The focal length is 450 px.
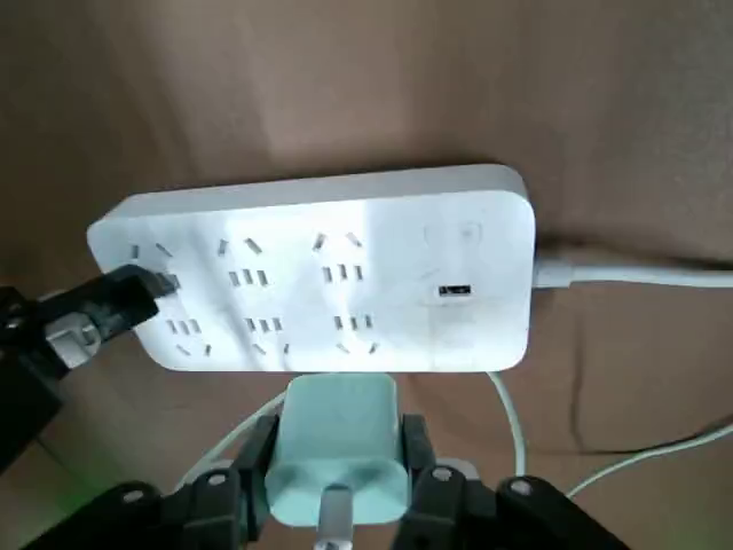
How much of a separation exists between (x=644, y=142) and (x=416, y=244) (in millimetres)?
93

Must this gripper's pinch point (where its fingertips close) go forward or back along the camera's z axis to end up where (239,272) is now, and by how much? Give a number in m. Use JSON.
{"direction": "forward", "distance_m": 0.029}

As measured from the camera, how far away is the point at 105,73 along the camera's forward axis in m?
0.173

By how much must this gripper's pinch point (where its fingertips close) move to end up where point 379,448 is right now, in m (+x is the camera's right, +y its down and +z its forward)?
(0.012, -0.005, -0.026)

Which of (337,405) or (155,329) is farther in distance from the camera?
(155,329)

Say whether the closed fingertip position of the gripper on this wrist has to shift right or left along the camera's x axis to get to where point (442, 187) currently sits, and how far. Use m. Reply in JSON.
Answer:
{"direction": "right", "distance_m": 0.035}

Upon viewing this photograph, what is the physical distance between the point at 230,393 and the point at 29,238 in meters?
0.136

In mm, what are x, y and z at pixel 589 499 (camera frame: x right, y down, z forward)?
(146, 147, 290)

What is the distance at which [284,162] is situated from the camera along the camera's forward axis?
0.185 meters

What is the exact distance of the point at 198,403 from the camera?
28.2 cm

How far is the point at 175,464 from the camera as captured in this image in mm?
324

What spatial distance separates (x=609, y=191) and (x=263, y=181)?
14.3 centimetres

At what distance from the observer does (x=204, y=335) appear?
208 mm

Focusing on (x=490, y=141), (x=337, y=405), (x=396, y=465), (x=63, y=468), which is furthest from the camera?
(x=63, y=468)

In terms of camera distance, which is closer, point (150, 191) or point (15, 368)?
point (15, 368)

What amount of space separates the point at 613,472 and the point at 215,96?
0.303 m

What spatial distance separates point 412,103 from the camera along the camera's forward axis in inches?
6.55

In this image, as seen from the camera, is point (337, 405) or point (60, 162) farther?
point (60, 162)

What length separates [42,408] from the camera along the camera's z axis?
154mm

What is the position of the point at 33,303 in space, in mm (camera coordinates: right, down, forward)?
(-128, 10, 169)

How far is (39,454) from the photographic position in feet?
1.113

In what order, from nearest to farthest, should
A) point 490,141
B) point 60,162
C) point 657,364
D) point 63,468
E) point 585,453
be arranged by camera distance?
point 490,141, point 60,162, point 657,364, point 585,453, point 63,468

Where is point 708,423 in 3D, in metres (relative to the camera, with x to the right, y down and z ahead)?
(0.186, 0.080, 0.240)

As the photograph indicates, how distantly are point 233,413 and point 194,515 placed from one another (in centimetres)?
20.0

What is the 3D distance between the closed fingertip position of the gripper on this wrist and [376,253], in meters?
0.066

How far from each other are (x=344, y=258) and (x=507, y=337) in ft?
0.250

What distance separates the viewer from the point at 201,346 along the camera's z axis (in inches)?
8.35
